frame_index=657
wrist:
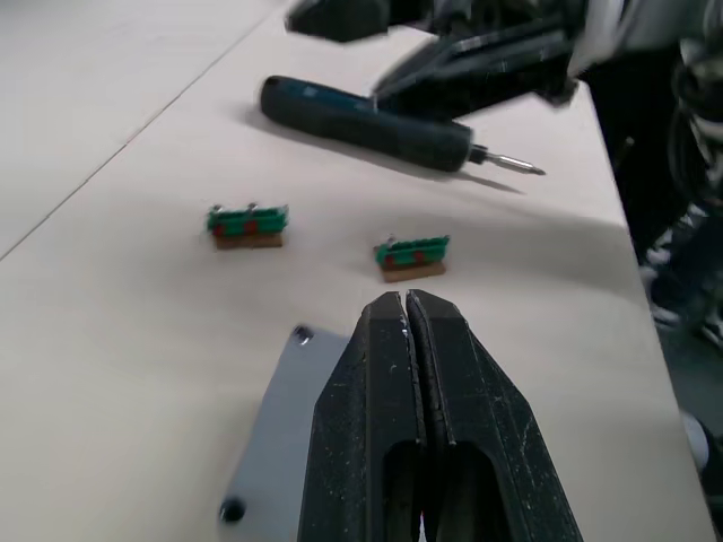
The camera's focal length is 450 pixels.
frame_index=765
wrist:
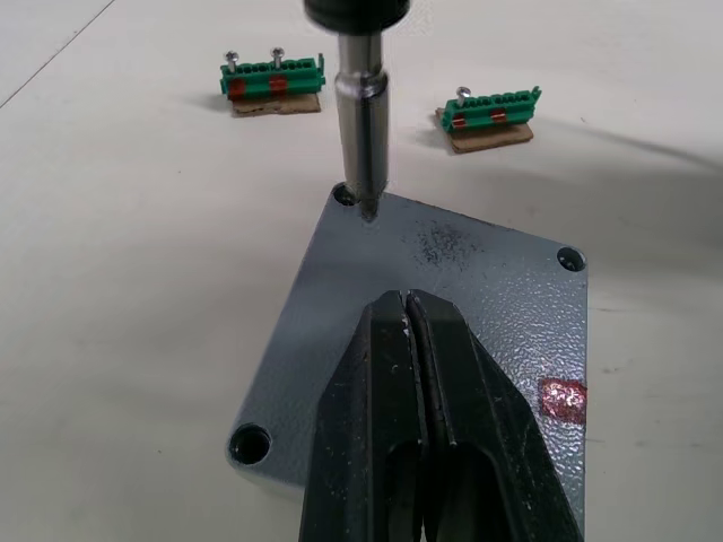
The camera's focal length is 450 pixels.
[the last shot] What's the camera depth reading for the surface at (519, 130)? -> Approximately 22.3 centimeters.
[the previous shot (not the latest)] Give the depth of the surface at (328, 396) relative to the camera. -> Approximately 6.6 centimeters.
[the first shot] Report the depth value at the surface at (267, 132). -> Approximately 35.5 centimeters.
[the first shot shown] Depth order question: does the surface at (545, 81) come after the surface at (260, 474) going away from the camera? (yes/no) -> Yes.
